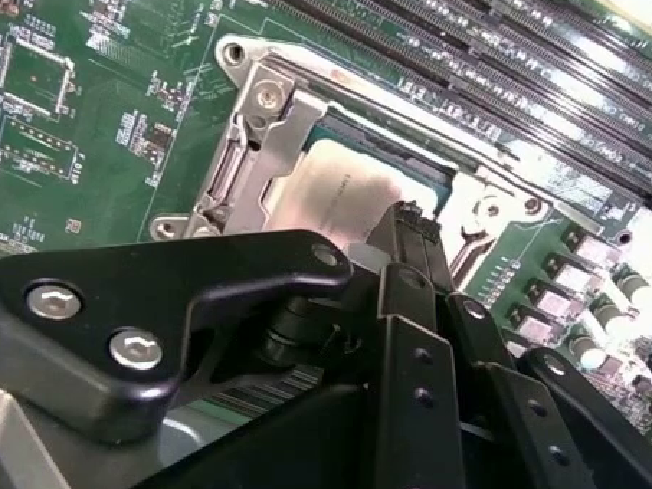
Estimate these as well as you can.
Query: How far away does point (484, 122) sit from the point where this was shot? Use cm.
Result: About 15.5 cm from the camera.
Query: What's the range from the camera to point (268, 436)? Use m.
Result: Somewhere near 0.075 m.
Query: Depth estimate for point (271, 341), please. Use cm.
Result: Its depth is about 11.1 cm.
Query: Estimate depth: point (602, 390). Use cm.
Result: About 19.4 cm.
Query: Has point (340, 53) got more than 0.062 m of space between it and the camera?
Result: Yes.
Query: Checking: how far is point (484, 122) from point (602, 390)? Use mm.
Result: They're about 108 mm apart.
